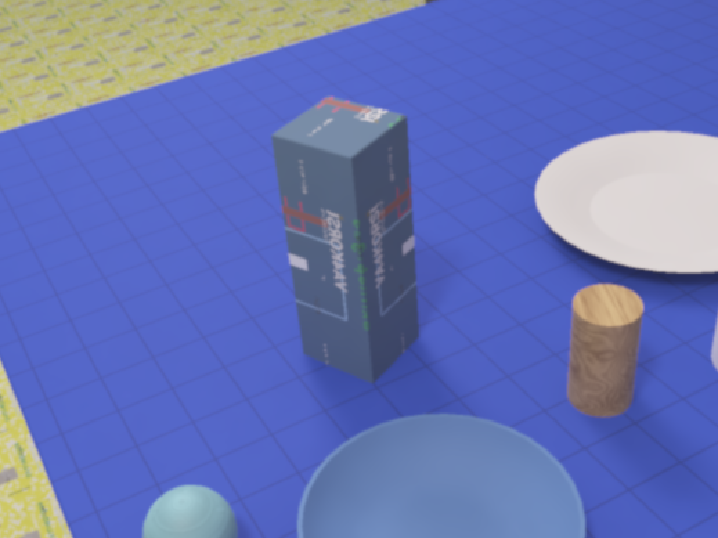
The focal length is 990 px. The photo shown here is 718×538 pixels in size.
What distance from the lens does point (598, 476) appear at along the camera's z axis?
26.60 inches

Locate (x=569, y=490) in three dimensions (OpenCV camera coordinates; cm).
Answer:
(13.3, 14.0, 62.6)

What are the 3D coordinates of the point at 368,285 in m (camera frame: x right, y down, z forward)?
(0.007, 0.012, 0.717)

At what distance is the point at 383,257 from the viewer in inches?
28.47

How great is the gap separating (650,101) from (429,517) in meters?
0.635

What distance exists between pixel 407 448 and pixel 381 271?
0.131 meters

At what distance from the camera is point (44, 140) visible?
3.775 ft

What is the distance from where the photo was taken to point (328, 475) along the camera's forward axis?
656 millimetres

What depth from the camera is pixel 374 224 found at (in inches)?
27.49

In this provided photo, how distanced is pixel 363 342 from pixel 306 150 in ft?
0.525

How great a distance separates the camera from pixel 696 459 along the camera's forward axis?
2.234 ft

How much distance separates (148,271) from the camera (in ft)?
3.006

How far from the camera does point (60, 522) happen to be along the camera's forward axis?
189.3 centimetres

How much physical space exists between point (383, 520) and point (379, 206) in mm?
215

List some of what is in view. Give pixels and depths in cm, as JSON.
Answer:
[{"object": "bowl", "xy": [442, 526], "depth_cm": 64.6}, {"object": "ball", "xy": [190, 533], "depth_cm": 59.6}, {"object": "box", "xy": [350, 234], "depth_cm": 69.0}]
